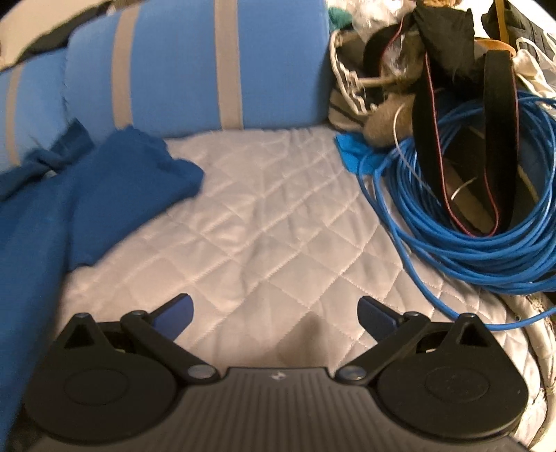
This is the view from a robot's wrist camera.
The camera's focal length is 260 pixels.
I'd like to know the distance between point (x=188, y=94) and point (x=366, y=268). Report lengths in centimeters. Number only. 41.0
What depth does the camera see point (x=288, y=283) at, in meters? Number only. 0.214
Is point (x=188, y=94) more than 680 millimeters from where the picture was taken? no
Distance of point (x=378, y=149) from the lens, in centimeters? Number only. 36.1
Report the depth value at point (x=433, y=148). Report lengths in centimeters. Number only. 24.9
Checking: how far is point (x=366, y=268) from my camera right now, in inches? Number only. 8.9
